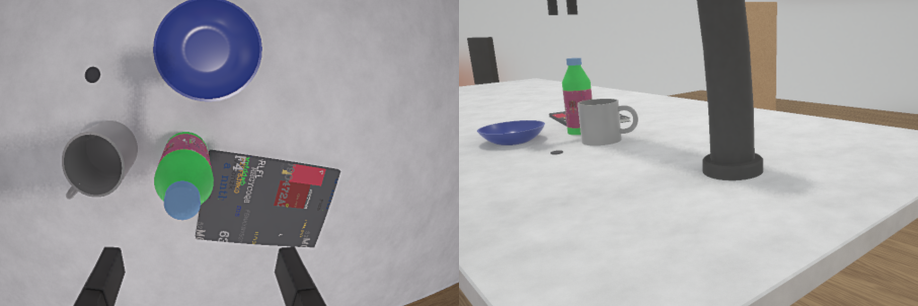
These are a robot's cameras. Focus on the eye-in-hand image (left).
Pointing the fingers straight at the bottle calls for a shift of 1.4 cm to the left and 0.7 cm up.
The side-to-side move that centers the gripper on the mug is 14.1 cm to the left.
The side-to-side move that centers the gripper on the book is 9.5 cm to the right.
